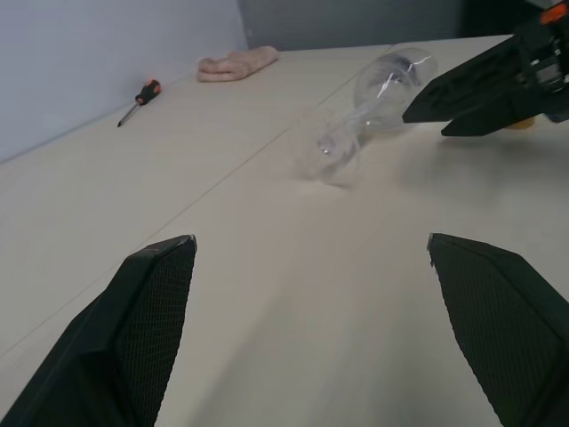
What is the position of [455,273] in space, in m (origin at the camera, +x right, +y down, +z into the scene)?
(0.043, 0.015, 0.089)

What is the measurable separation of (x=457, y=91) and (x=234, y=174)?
8.75 inches

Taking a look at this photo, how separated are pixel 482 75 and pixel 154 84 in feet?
2.18

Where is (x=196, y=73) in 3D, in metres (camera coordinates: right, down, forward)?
(-0.218, -0.350, 0.858)

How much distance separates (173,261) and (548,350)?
3.03 inches

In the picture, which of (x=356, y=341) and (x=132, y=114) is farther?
(x=132, y=114)

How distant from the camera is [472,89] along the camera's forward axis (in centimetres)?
23.3

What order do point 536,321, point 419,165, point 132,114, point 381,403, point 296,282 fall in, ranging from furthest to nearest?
point 132,114, point 419,165, point 296,282, point 381,403, point 536,321

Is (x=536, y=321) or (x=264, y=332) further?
(x=264, y=332)

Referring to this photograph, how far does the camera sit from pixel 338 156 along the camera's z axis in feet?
1.08

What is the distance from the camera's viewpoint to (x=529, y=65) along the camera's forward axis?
0.682 ft

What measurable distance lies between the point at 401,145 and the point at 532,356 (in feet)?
0.99

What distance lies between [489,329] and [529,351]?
11mm

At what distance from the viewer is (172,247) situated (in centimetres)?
8.6

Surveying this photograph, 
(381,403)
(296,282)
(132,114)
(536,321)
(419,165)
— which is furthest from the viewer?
(132,114)

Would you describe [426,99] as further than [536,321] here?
Yes

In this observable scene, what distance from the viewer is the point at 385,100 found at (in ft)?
1.14

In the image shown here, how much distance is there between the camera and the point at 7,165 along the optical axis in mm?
566

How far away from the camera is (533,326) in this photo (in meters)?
0.06

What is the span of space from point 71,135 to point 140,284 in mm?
692

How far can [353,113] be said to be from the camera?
0.36 m

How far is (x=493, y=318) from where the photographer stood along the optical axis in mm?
73

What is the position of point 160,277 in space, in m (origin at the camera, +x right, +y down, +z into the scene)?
(-0.027, 0.013, 0.076)
